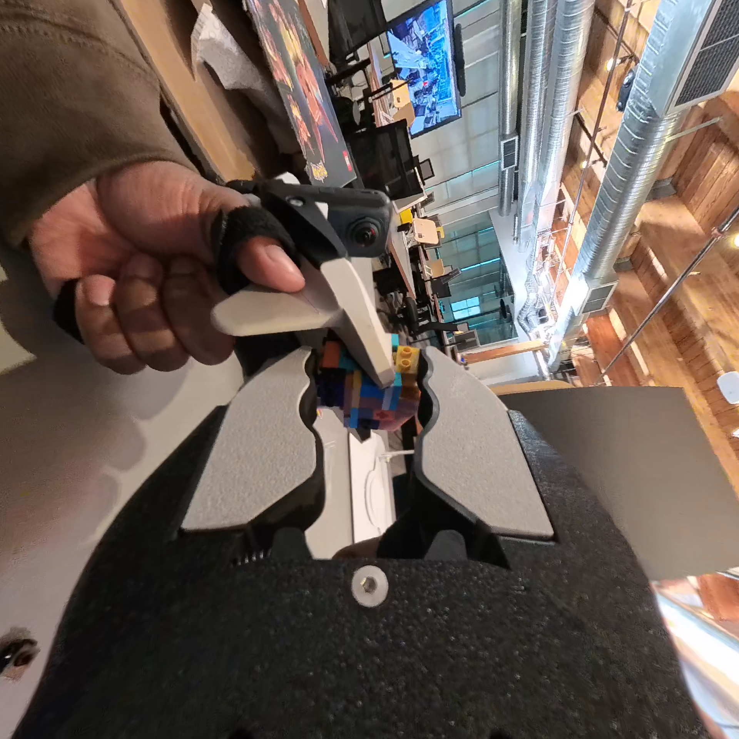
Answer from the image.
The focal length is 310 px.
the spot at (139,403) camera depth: 19.6 cm
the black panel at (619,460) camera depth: 50.2 cm
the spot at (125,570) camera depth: 5.4 cm
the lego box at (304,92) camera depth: 39.4 cm
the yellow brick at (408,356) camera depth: 13.3 cm
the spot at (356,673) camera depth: 4.1 cm
